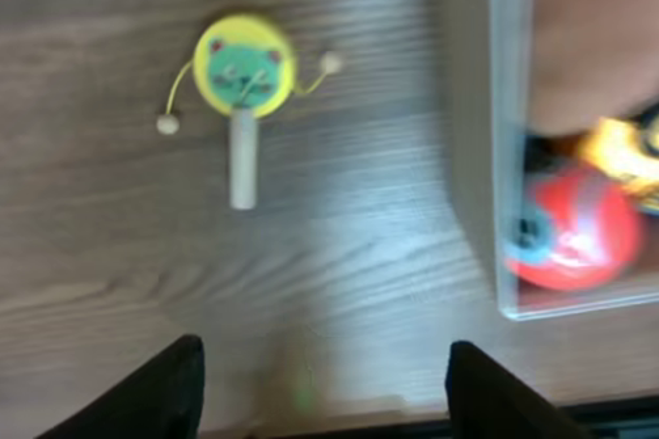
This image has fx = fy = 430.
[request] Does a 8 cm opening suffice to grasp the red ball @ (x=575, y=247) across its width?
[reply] yes
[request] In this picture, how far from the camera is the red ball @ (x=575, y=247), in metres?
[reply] 0.175 m
